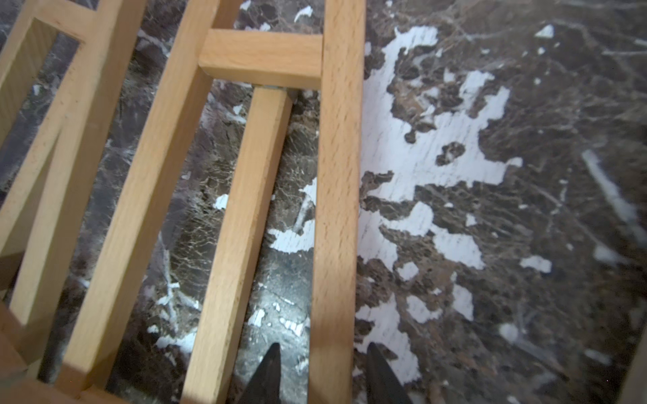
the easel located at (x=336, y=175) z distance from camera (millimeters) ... 95
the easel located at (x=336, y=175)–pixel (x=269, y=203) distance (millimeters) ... 48
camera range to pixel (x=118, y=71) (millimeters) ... 141
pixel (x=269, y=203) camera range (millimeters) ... 125
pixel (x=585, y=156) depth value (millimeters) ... 100
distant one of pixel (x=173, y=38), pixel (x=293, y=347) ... pixel (x=173, y=38)
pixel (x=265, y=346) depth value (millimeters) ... 123
